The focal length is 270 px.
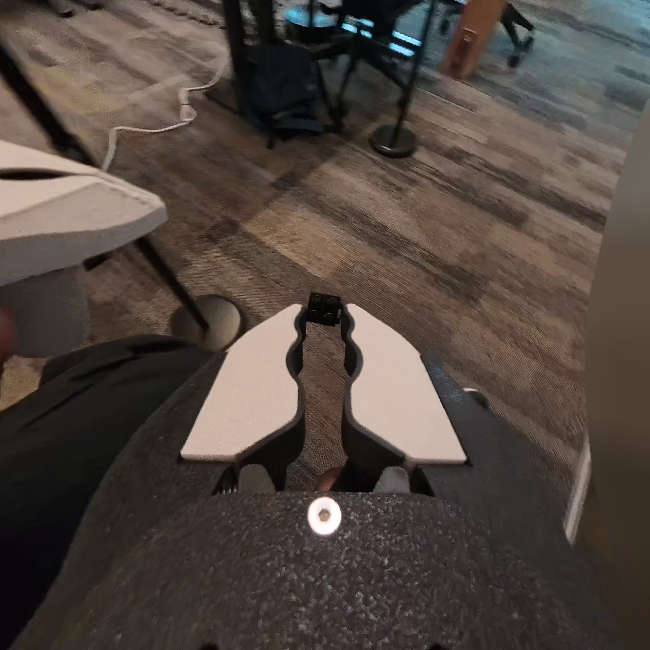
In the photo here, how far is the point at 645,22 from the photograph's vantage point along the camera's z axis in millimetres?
2458

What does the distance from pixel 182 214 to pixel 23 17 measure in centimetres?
207.0

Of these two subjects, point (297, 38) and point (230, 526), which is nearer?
point (230, 526)

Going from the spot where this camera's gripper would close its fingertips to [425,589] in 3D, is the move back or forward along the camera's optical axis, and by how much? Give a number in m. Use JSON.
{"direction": "back", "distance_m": 0.103}

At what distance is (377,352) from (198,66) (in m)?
2.276

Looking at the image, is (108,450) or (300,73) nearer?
(108,450)

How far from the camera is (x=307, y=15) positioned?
181.2 centimetres

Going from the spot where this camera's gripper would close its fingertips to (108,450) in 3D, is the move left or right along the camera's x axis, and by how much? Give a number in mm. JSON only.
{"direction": "left", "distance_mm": 155}

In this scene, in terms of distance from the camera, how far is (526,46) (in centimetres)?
201.7

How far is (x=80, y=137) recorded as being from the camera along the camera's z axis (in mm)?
1261

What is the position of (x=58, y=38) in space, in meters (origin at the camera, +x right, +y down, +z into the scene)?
(-1.589, -1.710, 1.628)

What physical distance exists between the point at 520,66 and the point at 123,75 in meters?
2.535

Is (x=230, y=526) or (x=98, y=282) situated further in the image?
(x=98, y=282)

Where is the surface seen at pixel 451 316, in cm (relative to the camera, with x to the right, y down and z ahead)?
(45.4, -3.2, 98.0)

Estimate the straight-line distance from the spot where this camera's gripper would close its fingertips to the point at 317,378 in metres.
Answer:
0.737

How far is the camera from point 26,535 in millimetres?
148

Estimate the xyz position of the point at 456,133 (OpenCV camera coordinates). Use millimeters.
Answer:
(718, -1040, 1484)

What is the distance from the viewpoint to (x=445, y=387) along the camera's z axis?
0.083 metres

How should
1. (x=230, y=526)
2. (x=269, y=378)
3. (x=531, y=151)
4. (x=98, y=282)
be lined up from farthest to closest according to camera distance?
1. (x=531, y=151)
2. (x=98, y=282)
3. (x=269, y=378)
4. (x=230, y=526)

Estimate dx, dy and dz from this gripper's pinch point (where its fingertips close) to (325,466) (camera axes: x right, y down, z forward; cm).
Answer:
(0.1, 40.2, 61.6)

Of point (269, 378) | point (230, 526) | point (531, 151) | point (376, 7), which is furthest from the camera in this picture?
point (531, 151)

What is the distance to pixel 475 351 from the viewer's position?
924 mm

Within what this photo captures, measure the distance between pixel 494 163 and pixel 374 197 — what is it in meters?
0.713

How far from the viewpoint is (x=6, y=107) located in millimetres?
1318

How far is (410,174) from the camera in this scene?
130.9cm

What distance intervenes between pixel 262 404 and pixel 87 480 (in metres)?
0.194

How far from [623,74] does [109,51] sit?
3.422m
